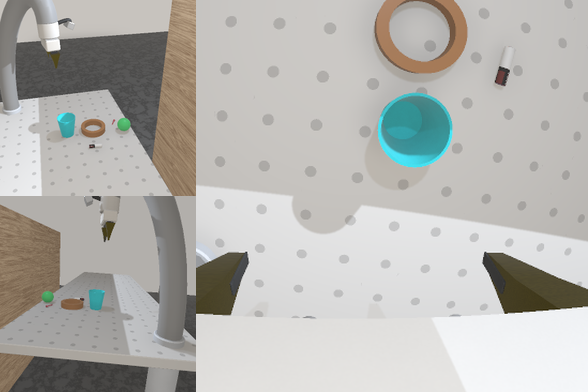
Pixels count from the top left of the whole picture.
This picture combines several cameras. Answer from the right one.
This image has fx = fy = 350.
If the hand keeps moving straight where it points, how far until the fingertips are level with the roll of tape at pixel x=443, y=8? Report lengths in cm. Just the number.

28.4

For the next grasp on the roll of tape at pixel x=443, y=8, shift left or shift right?

right

Report the depth value at the cup at pixel x=415, y=130. Report lengths in cm. Just the number.

40.4

What depth would a depth sensor at the camera report for the battery at pixel x=504, y=65? Report lengths in cm. Just the number.

35.6

My camera shows the roll of tape at pixel x=443, y=8; should I move up or down in this frame to point straight at it?

up

pointing at the battery at pixel x=504, y=65: required horizontal and vertical move
Report lengths in cm. Just the number. Use signs: + is right and up.

[18.0, 9.3]

